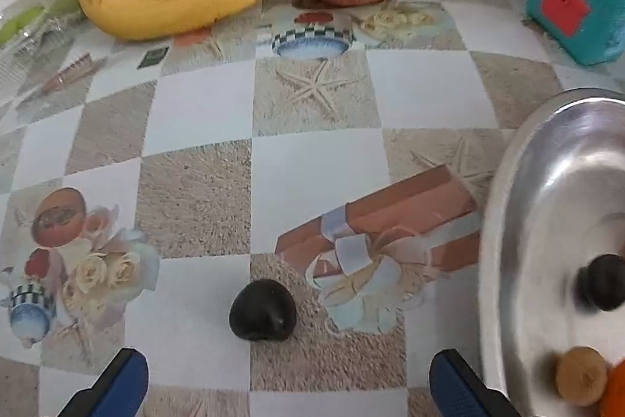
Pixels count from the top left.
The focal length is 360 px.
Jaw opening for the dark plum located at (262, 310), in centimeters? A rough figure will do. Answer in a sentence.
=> Measured across, the dark plum located at (262, 310) comes to 3 cm.
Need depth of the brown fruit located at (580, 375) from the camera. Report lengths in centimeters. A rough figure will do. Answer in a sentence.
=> The brown fruit located at (580, 375) lies at roughly 10 cm from the camera.
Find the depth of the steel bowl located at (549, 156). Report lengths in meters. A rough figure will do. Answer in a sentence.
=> The steel bowl located at (549, 156) sits 0.13 m from the camera.
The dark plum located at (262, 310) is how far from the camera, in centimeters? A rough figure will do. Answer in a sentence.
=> Looking through the camera, the dark plum located at (262, 310) is about 13 cm away.
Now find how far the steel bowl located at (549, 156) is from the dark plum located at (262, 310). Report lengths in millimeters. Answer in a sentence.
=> The direct distance between the dark plum located at (262, 310) and the steel bowl located at (549, 156) works out to 152 mm.
